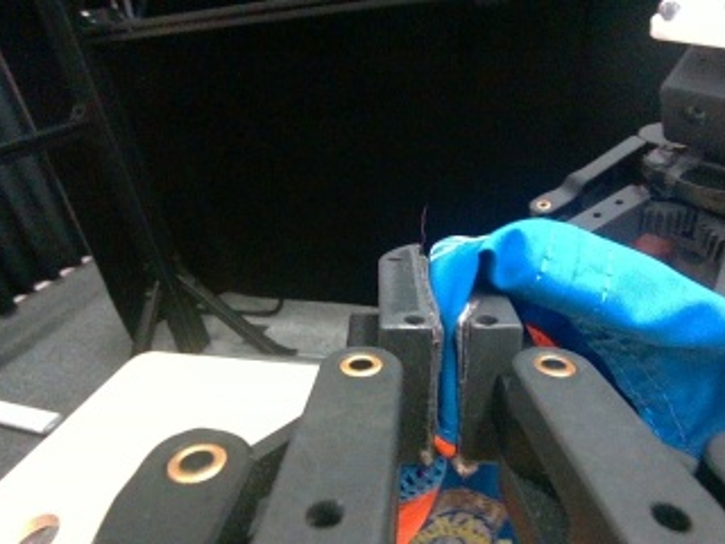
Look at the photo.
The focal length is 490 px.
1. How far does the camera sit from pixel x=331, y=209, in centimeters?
Depth: 150.8 cm.
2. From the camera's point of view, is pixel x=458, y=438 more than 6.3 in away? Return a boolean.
false
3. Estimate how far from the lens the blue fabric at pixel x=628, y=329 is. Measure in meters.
The blue fabric at pixel x=628, y=329 sits about 0.084 m away.
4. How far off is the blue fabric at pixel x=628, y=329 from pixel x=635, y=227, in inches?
Around 4.6 in, point to point.
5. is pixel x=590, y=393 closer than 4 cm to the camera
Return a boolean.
false
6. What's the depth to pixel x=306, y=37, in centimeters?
About 126.6 cm from the camera.
